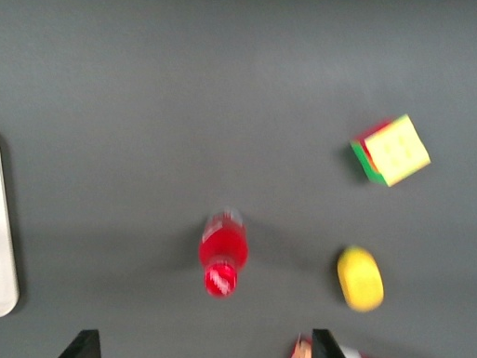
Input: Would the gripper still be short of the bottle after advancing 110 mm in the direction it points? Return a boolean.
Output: true
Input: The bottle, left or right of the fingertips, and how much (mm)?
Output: The horizontal offset in the image from the tool tip to the bottle is 8 mm to the right.
